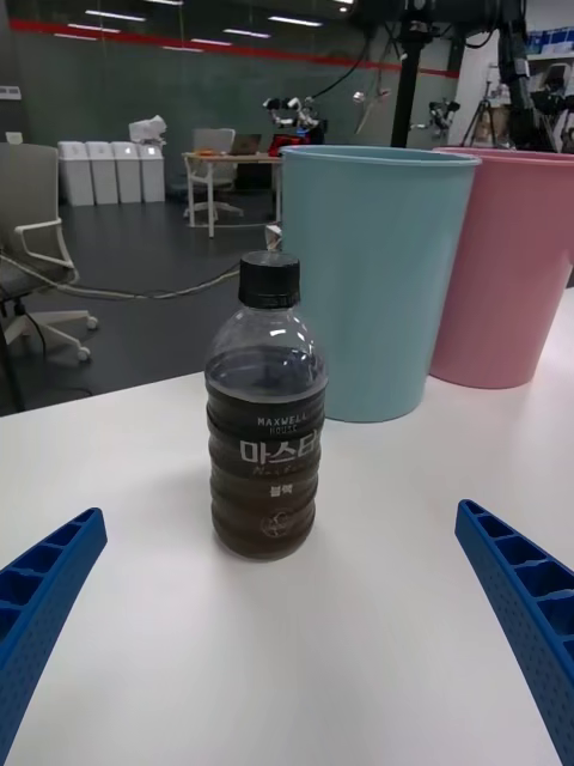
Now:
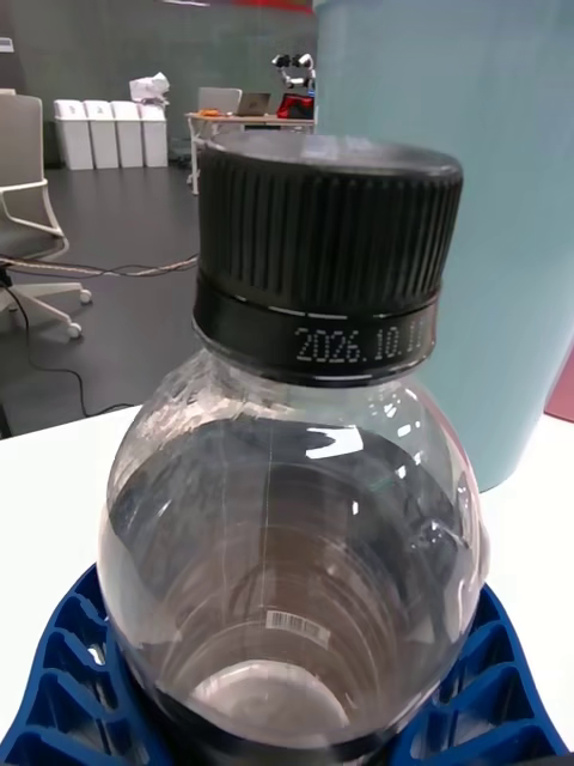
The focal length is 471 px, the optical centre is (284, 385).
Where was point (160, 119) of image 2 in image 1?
[158, 157]
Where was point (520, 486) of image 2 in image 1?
[418, 416]
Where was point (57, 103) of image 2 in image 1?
[61, 144]
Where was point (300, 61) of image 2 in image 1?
[289, 104]
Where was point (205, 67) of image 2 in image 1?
[199, 110]
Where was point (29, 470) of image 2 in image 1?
[117, 410]
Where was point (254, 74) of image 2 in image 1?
[245, 115]
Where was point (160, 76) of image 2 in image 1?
[158, 118]
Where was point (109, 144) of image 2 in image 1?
[109, 181]
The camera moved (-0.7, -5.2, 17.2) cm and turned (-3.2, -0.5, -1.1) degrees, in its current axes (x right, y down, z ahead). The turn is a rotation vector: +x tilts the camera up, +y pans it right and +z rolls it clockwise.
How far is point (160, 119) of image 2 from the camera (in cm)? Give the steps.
In image 1: (158, 157)
Lens distortion: small
Corrected for the turn = (158, 157) rotated by (3.2, 0.5, 1.1) degrees = (164, 122)
Shift in x = 164 - 160 = 4 px, too small to triangulate
Depth: about 542.1 cm
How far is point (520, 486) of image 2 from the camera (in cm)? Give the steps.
In image 1: (418, 416)
Lens distortion: small
Corrected for the turn = (418, 416) rotated by (3.2, 0.5, 1.1) degrees = (422, 392)
Shift in x = 422 - 520 = -98 px
Pixels from centre = 422 - 284 = 138 px
Depth = (focal length * move right - pixels from centre * move ahead) / shift = (471 * (-0.7) - 138 * 17.2) / (-98) = (-329.7 - 2373.6) / (-98) = -2703.3 / (-98) = 27.6 cm
